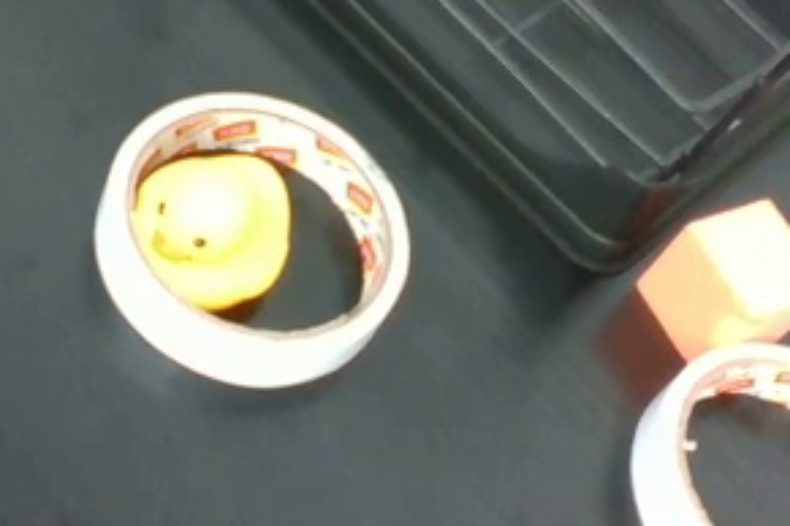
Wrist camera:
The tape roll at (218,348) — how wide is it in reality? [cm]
The tape roll at (218,348) has a width of 9.0 cm.

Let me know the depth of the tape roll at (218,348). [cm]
In this image, the depth of the tape roll at (218,348) is roughly 46.3 cm.

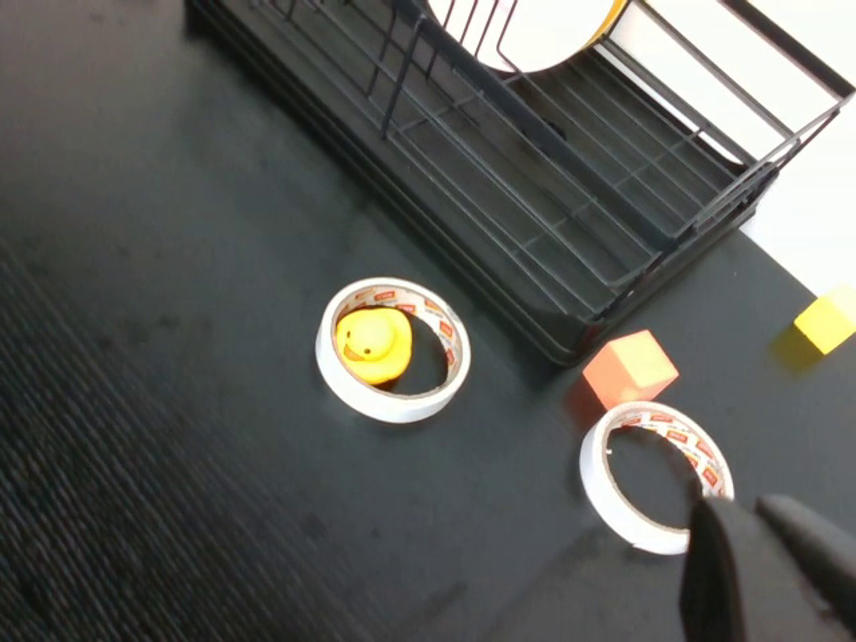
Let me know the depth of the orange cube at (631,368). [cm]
In this image, the depth of the orange cube at (631,368) is roughly 51.1 cm.

